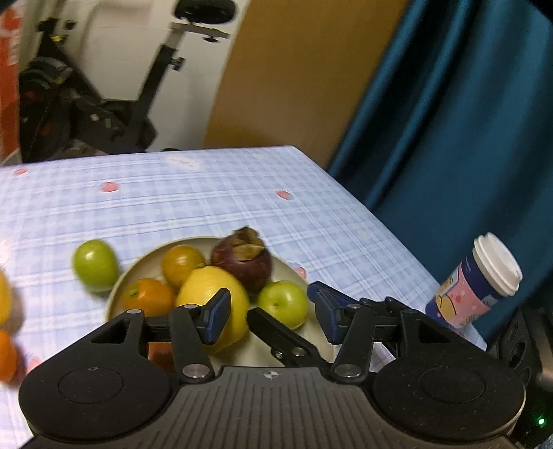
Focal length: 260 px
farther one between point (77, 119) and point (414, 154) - Point (77, 119)
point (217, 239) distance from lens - 25.4 cm
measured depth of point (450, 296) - 25.5 cm
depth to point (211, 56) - 89.6 cm
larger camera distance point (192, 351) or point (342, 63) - Point (342, 63)
